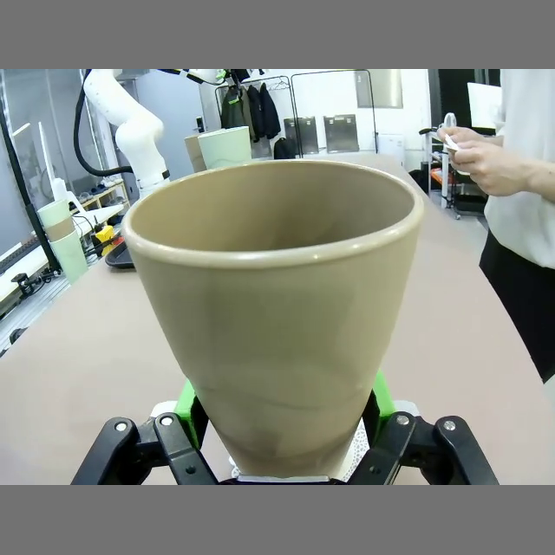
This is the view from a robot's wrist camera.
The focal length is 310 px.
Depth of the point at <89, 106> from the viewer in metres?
2.84
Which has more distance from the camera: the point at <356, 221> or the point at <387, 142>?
point at <387, 142>
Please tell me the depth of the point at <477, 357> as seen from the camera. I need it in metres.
0.21
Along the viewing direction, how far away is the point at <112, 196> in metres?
3.27
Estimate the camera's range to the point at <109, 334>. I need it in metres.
0.31
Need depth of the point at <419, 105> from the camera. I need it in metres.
3.41
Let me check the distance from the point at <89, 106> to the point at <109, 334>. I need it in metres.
3.95
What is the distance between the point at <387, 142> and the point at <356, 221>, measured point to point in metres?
4.18
